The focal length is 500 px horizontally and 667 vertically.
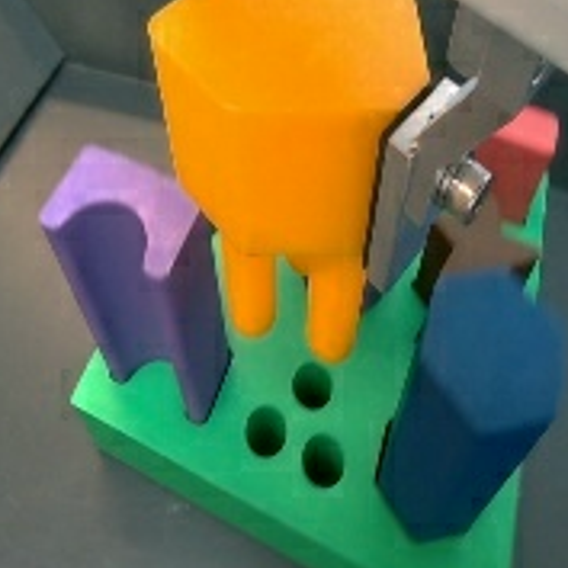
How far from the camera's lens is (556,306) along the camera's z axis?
353 mm

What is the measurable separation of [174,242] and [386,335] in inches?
5.66

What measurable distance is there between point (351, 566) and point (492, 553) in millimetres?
66

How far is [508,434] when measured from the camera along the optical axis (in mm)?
162

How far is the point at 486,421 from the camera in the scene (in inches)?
6.26

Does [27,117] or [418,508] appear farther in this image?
[27,117]

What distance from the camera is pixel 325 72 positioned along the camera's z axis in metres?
0.114

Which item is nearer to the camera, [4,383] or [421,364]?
[421,364]

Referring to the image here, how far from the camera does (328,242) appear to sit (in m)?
0.138

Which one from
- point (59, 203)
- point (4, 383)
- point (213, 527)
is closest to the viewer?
point (59, 203)

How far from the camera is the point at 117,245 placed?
0.712 ft

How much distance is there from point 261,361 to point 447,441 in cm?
12.7

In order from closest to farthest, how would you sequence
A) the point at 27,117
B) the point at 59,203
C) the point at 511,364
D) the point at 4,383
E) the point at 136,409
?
the point at 511,364 → the point at 59,203 → the point at 136,409 → the point at 4,383 → the point at 27,117

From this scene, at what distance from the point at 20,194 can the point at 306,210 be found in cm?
35.4

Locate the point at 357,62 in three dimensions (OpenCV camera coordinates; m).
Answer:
(0.017, -0.039, 0.115)

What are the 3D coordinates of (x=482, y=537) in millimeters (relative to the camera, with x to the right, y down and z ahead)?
(95, 91, 240)

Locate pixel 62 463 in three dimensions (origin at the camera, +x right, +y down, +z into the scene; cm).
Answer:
(-13.6, 8.3, 30.8)

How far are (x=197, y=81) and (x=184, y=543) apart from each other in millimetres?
229

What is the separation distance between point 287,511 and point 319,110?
7.01 inches

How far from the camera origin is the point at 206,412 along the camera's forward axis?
0.263 m

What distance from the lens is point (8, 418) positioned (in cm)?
32.1

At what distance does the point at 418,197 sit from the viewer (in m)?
0.111

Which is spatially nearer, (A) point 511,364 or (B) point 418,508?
(A) point 511,364
